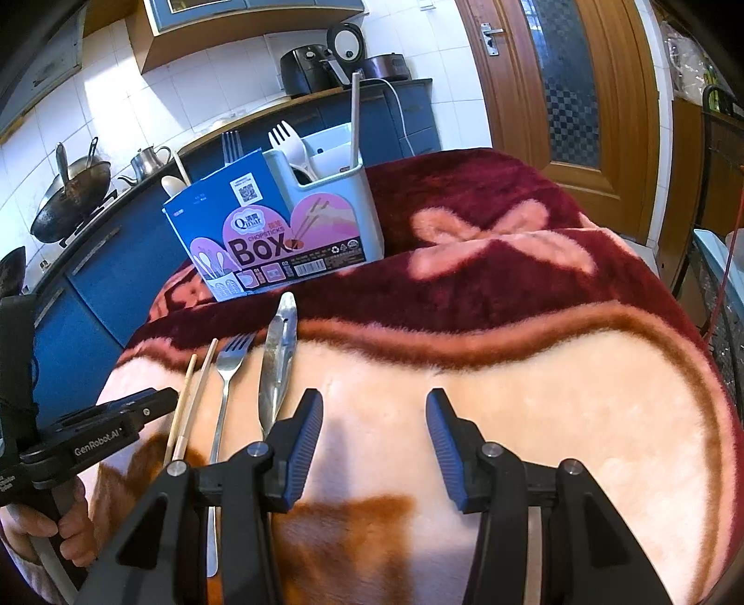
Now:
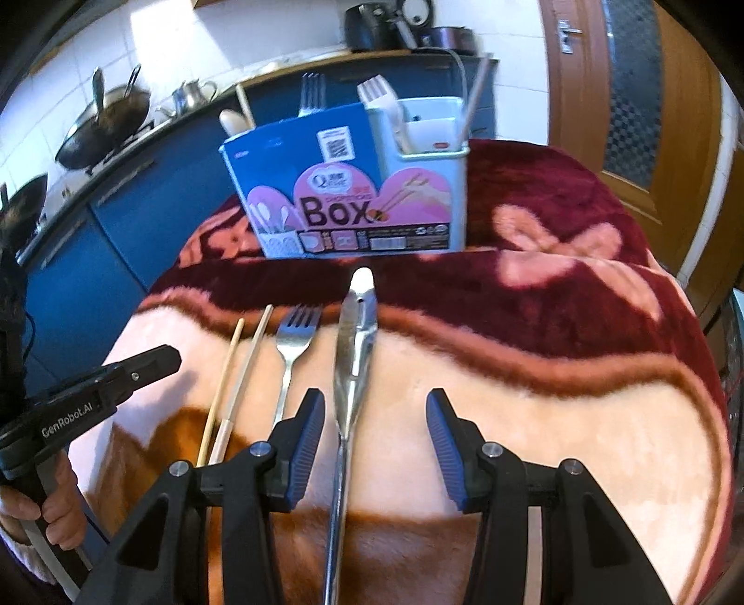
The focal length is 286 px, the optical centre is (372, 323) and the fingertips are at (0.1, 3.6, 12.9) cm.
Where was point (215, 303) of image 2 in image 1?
[175, 346]
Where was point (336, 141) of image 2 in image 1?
[245, 186]
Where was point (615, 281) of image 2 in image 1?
[537, 248]
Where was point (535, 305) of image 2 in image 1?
[445, 289]
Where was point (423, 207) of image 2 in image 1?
[331, 228]
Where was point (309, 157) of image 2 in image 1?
[229, 205]
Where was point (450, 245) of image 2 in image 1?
[367, 257]
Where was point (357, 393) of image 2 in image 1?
[279, 397]
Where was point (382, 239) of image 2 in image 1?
[304, 265]
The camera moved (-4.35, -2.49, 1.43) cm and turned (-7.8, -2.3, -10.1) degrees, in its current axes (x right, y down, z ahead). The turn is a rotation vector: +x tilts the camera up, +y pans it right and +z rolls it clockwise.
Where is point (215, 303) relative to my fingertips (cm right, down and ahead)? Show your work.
Match in image 1: (175, 346)
Lens distortion: significant, but it mostly cancels in the depth
Without the rotation = (175, 346) rotated by (7.8, 2.3, 10.1) degrees = (193, 274)
Shift in y = 274 − 303 = -29 px
Pixels from centre = 274 − 323 = -49 px
Depth = (focal length × move down − pixels from centre × move ahead) ÷ shift = (286 × (-2.49) − (-49) × 1.43) ÷ (-29) = (-712.14 − (-70.07)) ÷ (-29) = -642.07 ÷ (-29) = 22.1 cm
Right of the camera ≈ -13.7 cm
Down from the camera ≈ -1.7 cm
From the fingertips = (right, down, depth) − fingertips = (-13.7, -1.7, 22.1) − (0.1, 3.6, 12.9) = (-13.8, -5.3, 9.2) cm
Is that point where the fingertips would close? no
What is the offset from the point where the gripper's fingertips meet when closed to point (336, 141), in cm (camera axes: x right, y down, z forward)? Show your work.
Match in image 1: (245, 186)
Lens distortion: too large to triangulate
Estimated depth ≈ 15.4 cm
Right of the camera ≈ -2.3 cm
Down from the camera ≈ -11.6 cm
From the fingertips = (right, down, depth) − fingertips = (-2.3, -11.6, 15.4) − (0.1, 3.6, 12.9) = (-2.4, -15.2, 2.5) cm
Is that point where the fingertips would close? no
